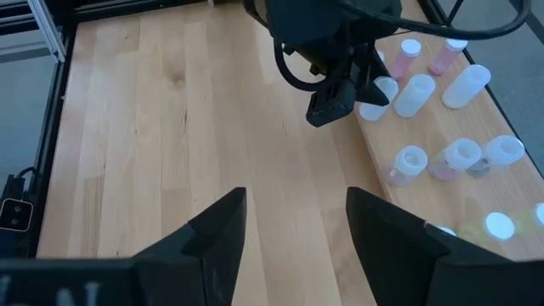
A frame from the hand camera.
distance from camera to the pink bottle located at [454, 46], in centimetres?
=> 37 cm
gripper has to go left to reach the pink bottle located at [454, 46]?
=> no
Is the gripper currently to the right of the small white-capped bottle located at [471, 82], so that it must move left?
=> no
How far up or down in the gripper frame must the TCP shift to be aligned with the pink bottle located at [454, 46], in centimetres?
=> 6 cm up
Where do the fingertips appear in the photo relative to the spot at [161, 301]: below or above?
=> above
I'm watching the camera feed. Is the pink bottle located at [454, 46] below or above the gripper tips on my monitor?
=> above
